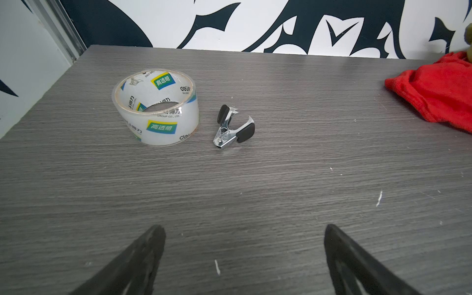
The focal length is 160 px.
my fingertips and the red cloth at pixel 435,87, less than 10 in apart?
No
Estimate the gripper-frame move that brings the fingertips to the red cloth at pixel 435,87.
Right: 14.3 in, up: 1.3 in and forward: 9.8 in
